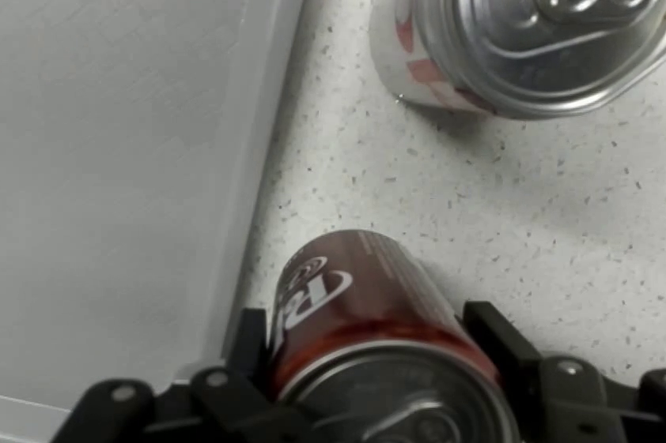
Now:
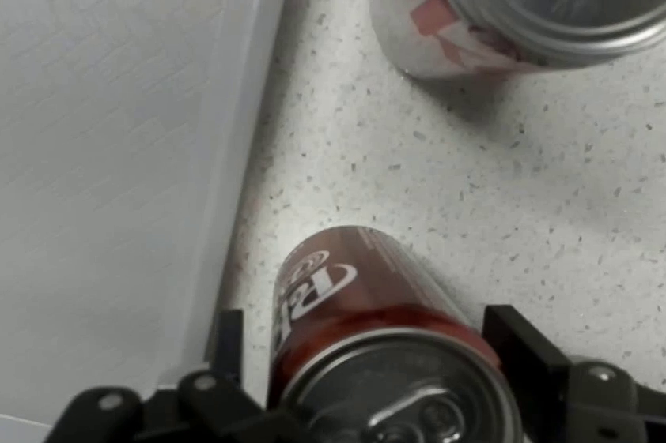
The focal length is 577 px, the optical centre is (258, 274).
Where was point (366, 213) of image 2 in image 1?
[365, 220]
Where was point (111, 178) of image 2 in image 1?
[136, 191]
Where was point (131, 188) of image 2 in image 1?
[155, 199]
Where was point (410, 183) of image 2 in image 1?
[404, 194]
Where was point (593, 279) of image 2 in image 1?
[566, 277]
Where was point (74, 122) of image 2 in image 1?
[104, 141]
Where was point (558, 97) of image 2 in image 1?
hidden
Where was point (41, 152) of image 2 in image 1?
[74, 167]
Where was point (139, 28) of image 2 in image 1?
[163, 57]
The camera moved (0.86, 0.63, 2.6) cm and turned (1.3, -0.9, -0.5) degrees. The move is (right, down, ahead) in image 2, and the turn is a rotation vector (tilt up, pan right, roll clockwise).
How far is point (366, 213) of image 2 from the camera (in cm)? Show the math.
In image 1: (365, 220)
Lens distortion: small
With the camera's turn undone = (365, 220) rotated by (-1.3, 0.9, 0.5) degrees = (375, 234)
Shift in y = 234 - 213 = 21 px
Pixels from centre = 234 - 274 = -40 px
Depth = (focal length * move down - pixels from centre * move ahead) / shift = (577 * 0.63 - (-40) * 2.6) / 21 = (363.51 - (-104)) / 21 = 467.51 / 21 = 22.3 cm
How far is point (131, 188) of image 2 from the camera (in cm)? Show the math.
In image 1: (155, 199)
Lens distortion: small
With the camera's turn undone = (155, 199) rotated by (-1.3, 0.9, 0.5) degrees = (165, 212)
Shift in x = 165 - 131 = 34 px
Pixels from centre = 165 - 258 = -93 px
Depth = (focal length * move right - pixels from centre * move ahead) / shift = (577 * 0.86 - (-93) * 2.6) / 34 = (496.22 - (-241.8)) / 34 = 738.02 / 34 = 21.7 cm
